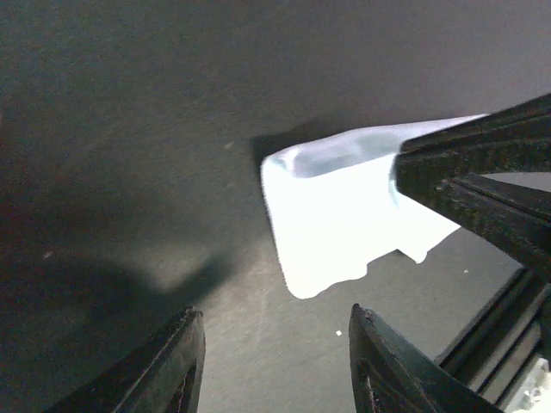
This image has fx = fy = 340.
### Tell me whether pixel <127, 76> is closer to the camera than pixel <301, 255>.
Yes.

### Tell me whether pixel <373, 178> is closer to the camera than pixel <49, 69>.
No.

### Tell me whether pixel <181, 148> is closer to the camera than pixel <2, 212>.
No.

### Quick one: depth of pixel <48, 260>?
Pixel <48, 260> sits about 8.8 centimeters away.

